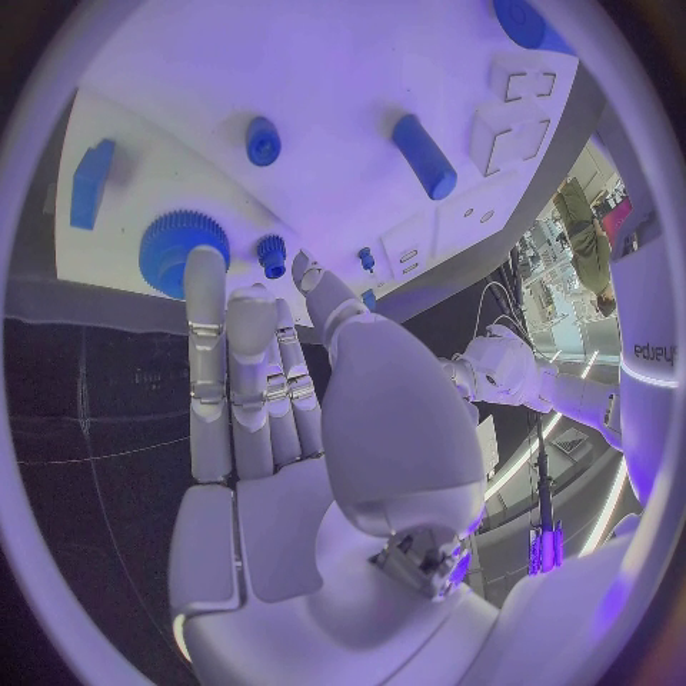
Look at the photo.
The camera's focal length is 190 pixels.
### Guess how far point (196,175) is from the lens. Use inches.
approximately 2.6 in

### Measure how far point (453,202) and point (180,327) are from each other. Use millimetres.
approximately 316 mm

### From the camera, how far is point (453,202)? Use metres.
approximately 0.154 m

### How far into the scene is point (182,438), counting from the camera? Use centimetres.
approximately 52.3 cm

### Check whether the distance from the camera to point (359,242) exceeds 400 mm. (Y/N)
N

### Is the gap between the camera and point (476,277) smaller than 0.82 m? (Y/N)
Y

